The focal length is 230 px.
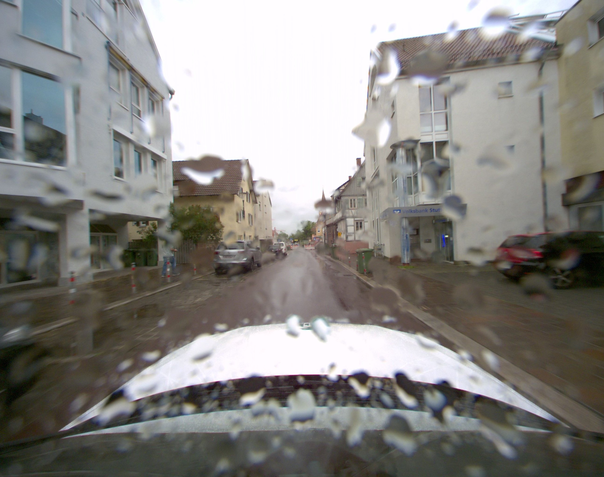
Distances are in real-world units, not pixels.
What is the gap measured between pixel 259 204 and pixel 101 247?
25620 mm

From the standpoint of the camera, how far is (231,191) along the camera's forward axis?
22.3 m

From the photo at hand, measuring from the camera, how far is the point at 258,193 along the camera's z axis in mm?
34495

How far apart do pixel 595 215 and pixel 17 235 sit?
78.2 feet

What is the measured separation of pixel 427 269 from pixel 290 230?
5260 cm

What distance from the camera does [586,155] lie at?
9181 millimetres

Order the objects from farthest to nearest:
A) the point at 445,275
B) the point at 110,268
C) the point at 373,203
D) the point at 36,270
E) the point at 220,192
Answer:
the point at 220,192 > the point at 373,203 > the point at 110,268 > the point at 36,270 > the point at 445,275

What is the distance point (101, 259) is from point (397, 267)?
1607 centimetres

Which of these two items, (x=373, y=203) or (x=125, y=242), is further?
(x=373, y=203)

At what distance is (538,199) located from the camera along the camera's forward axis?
10.3 metres

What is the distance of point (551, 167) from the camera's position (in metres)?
10.2

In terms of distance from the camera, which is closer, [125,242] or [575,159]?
[575,159]

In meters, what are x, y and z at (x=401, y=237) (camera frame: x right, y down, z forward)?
(4.64, 0.01, 11.03)

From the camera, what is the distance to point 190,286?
7.86m

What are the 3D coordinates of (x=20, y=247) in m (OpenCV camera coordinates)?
(-11.31, 0.40, 8.94)

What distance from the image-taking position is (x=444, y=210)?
10.5m

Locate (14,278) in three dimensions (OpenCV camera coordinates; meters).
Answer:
(-10.94, 1.52, 8.47)

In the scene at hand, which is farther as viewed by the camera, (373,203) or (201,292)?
(373,203)

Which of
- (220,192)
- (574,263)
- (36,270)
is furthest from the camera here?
(220,192)

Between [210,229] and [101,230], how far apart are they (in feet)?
17.7

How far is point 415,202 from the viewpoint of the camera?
11873 millimetres

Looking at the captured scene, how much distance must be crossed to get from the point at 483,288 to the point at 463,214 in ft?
18.6

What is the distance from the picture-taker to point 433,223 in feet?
42.7
